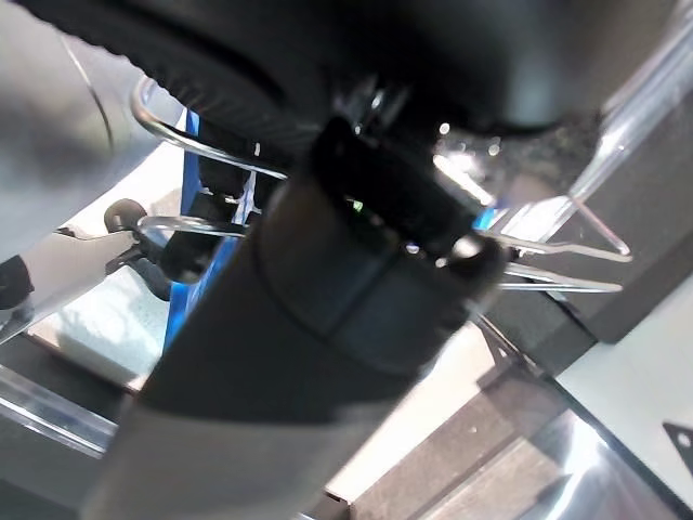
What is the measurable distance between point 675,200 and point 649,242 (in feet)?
0.197

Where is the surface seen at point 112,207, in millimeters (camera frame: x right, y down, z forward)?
(-365, -111, 503)

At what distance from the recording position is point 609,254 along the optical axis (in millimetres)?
447

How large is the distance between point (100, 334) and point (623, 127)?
0.843 m

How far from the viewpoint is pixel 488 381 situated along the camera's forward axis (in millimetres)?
733

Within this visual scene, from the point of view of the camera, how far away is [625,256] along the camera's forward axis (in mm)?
451

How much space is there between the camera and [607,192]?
0.412 meters

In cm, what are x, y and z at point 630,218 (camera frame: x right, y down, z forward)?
(37.4, -8.1, 42.9)

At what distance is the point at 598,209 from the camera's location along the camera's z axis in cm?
42.0

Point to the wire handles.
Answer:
[204,147]

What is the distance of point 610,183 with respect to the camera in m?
0.407

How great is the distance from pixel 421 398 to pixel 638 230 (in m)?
0.498

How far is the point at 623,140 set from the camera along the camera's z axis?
0.392 meters

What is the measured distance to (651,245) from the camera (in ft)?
1.474

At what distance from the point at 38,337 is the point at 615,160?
3.027 ft
